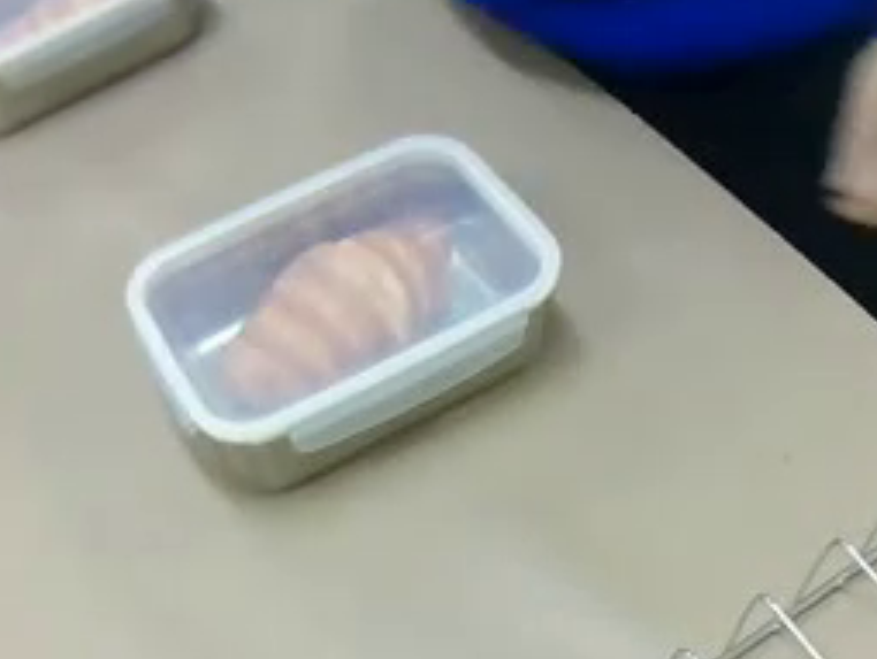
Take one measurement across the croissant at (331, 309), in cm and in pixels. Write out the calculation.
Actual size ≈ 12.7 cm
Endpoints: (225, 363), (447, 252)
Apparent size = sqrt((447 - 225)^2 + (363 - 252)^2) = 248 px
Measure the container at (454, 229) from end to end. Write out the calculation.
Actual size ≈ 19.7 cm
Endpoints: (168, 396), (532, 214)
Apparent size = sqrt((532 - 168)^2 + (396 - 214)^2) = 407 px
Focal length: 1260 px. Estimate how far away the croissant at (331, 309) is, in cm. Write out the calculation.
Distance from the camera = focal length * actual size / apparent size = 1260 * 12.7 / 248 = 64.5 cm
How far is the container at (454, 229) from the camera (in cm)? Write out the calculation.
Distance from the camera = focal length * actual size / apparent size = 1260 * 19.7 / 407 = 61.0 cm
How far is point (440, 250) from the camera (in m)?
0.640
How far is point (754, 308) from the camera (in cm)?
62.3
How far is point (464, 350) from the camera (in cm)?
57.4
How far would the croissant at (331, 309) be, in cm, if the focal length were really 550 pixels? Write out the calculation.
Distance from the camera = focal length * actual size / apparent size = 550 * 12.7 / 248 = 28.2 cm
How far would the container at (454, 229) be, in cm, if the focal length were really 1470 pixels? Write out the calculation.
Distance from the camera = focal length * actual size / apparent size = 1470 * 19.7 / 407 = 71.2 cm
